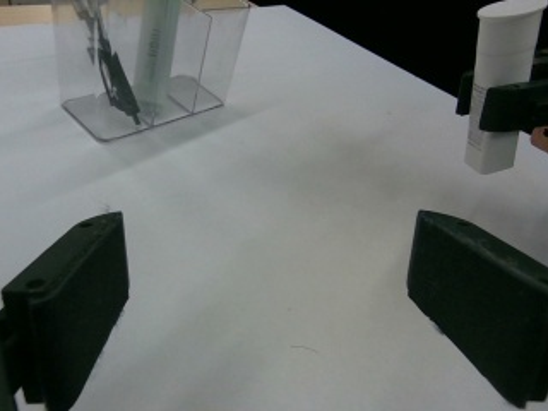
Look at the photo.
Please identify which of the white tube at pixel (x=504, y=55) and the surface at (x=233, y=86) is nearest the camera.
Pretty sure it's the white tube at pixel (x=504, y=55).
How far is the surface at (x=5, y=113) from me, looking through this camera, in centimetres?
Estimated at 23.9 cm.
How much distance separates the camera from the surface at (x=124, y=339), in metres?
About 0.161 m from the camera.
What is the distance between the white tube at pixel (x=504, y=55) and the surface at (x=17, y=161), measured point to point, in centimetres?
I get 27.6 cm.
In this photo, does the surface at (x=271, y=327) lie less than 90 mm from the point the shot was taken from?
nope
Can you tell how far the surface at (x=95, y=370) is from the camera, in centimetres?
Close to 14.8 cm.
